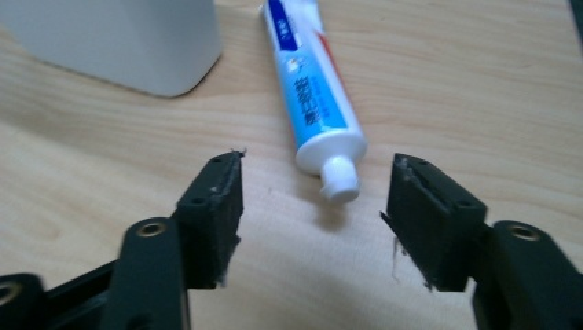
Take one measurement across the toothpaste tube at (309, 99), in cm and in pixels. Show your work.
Real size ~ 3.2 cm
Endpoints: (286, 105), (345, 92)
Size in the image = sqrt((345 - 286)**2 + (105 - 92)**2) = 60 px
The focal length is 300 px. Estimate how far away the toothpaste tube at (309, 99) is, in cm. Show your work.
Distance = focal length * real size / size in the image = 300 * 3.2 / 60 = 16.0 cm
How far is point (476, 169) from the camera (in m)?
0.176
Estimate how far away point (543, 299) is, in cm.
5.2
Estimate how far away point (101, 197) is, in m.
0.161
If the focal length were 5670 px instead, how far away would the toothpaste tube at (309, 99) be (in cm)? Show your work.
Distance = focal length * real size / size in the image = 5670 * 3.2 / 60 = 302.4 cm
